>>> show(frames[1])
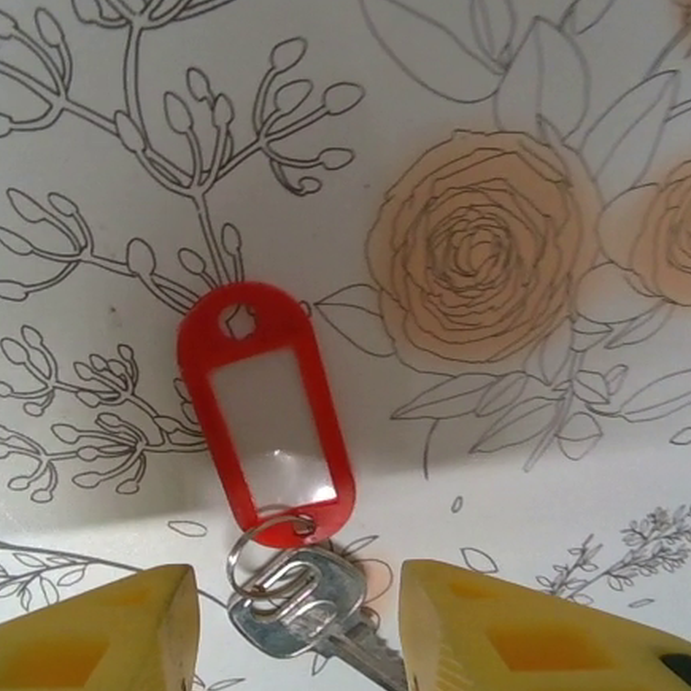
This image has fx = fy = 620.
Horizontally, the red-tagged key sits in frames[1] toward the left.
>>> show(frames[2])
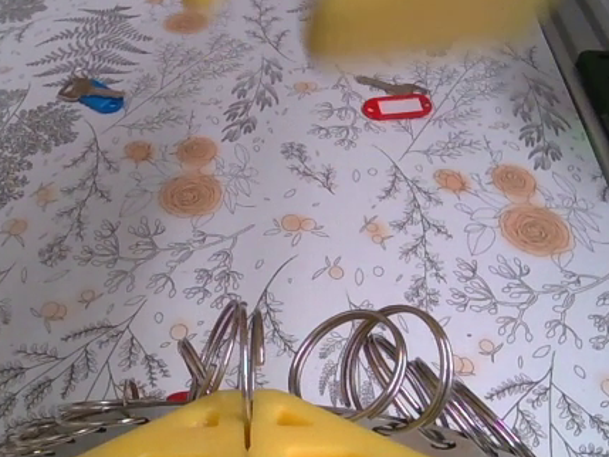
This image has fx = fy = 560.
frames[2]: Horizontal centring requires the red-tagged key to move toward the left.
